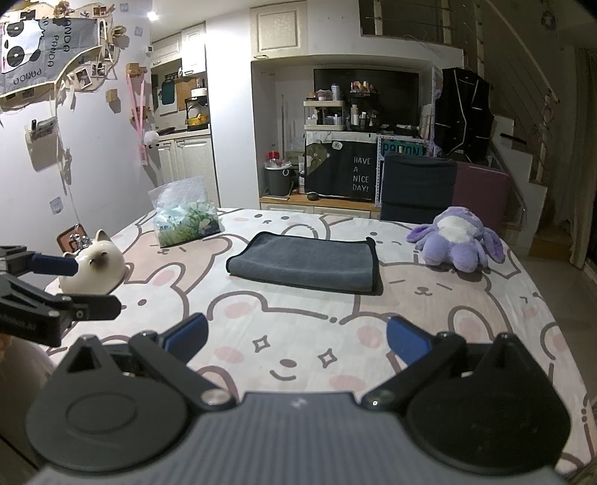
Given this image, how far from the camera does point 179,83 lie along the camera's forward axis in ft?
8.257

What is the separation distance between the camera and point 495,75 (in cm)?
139.2

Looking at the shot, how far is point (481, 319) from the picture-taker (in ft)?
1.357

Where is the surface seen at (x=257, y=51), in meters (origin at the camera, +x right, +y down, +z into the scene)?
(-0.332, -1.618, 1.784)

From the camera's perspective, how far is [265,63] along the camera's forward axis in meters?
1.974

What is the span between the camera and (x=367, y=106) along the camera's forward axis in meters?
2.013

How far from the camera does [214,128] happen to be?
2242mm

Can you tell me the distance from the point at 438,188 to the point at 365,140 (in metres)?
1.012

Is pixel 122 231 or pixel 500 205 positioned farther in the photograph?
pixel 500 205

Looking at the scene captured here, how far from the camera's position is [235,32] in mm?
1720

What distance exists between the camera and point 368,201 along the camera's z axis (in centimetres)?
230.3

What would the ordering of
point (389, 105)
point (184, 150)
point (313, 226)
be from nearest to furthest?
point (313, 226) < point (389, 105) < point (184, 150)

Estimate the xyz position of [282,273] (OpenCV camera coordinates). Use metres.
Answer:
(-0.031, 0.039, 0.533)

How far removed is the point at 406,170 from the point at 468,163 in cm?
96.9

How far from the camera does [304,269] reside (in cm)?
53.9

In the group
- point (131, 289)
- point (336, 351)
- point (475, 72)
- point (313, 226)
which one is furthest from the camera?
point (475, 72)

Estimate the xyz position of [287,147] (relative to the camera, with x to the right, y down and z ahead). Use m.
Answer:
(-0.115, -1.057, 2.633)

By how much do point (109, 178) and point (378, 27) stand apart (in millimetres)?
2019

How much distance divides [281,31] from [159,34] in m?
1.321

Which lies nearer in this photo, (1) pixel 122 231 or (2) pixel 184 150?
(1) pixel 122 231

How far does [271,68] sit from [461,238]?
95.32 inches

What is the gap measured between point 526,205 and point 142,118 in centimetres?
281.9

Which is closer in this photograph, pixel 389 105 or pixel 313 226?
pixel 313 226
